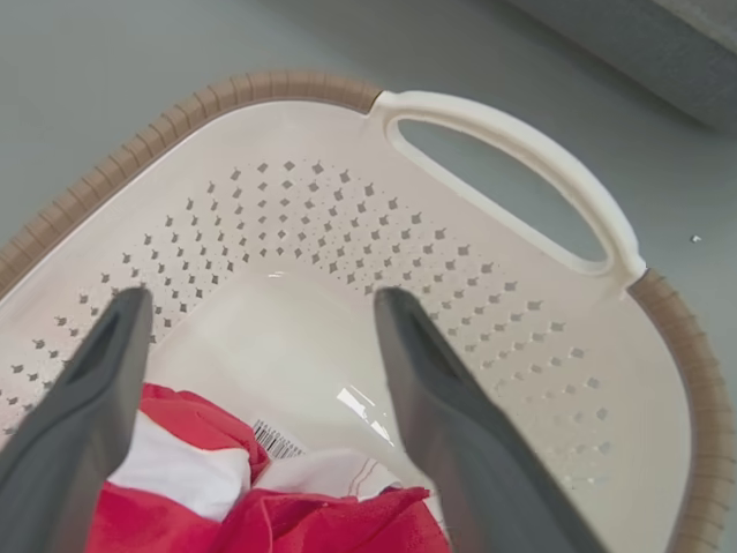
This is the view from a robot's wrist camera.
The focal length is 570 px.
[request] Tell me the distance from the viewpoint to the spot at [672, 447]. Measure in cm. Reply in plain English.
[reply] The distance between the lens and the spot at [672, 447] is 22.8cm.
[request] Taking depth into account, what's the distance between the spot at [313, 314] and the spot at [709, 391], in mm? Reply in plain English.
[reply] A straight line from the spot at [313, 314] to the spot at [709, 391] would be 226mm long.
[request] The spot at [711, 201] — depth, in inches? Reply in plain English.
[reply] Measured from the camera, the spot at [711, 201] is 19.1in away.
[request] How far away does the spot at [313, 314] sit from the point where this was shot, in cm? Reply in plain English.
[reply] Along the camera's viewing axis, the spot at [313, 314] is 37.8cm out.
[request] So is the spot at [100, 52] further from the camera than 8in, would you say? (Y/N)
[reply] Y
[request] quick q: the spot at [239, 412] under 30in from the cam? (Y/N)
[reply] Y
